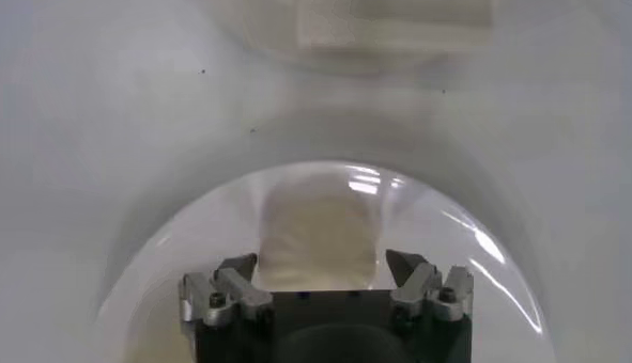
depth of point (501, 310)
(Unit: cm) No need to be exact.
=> 26 centimeters
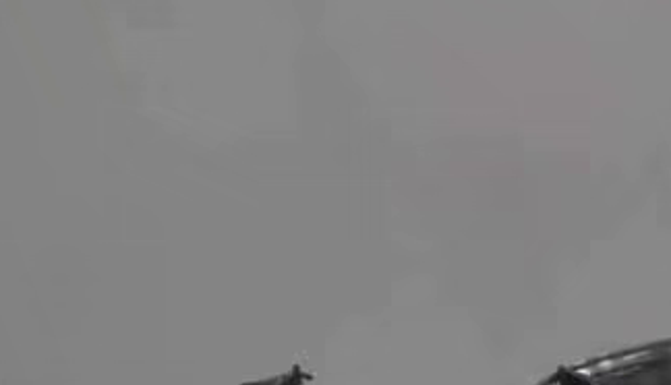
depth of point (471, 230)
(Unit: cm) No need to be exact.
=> 69 centimeters
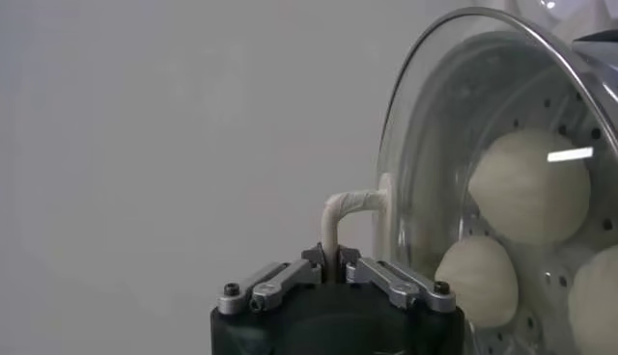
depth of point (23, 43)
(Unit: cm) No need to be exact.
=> 55 centimeters
